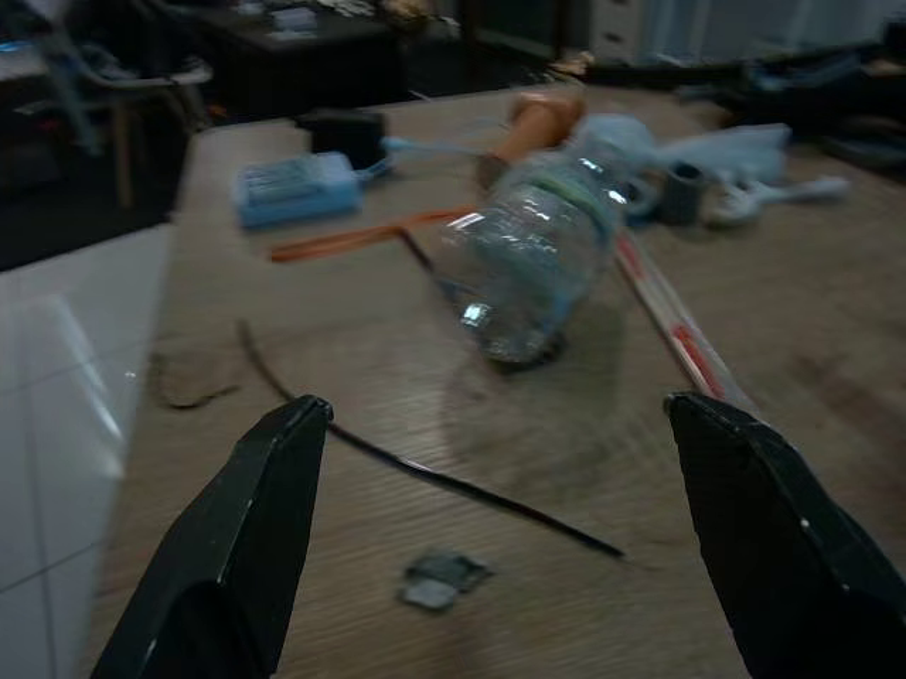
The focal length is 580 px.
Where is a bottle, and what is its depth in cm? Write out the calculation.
Location: (517, 262)
Opposite edges: (492, 195), (604, 265)
Size in pixels = √((604 − 492)² + (265 − 195)²) = 132 px
Actual size ≈ 6.1 cm
Distance from the camera = focal length × actual size / size in pixels = 580 × 6.1 / 132 = 26.8 cm
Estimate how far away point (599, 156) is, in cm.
39.1
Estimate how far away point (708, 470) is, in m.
0.093
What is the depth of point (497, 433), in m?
0.233
